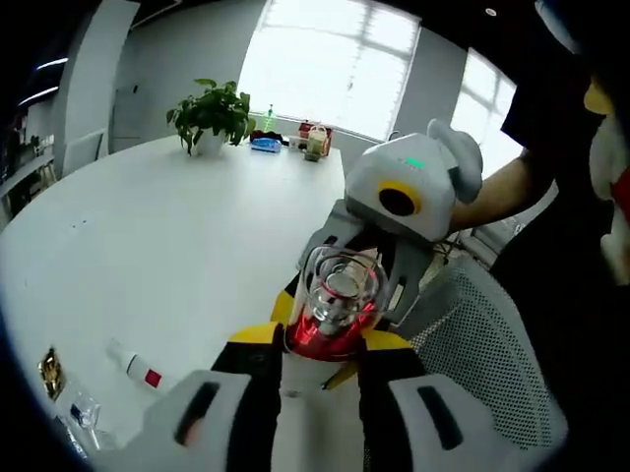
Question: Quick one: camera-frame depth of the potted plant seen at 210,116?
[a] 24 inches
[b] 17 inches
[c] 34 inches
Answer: a

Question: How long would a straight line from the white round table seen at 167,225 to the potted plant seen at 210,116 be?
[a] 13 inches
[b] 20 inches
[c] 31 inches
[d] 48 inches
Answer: b

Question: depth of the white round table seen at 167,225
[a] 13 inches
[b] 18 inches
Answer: a

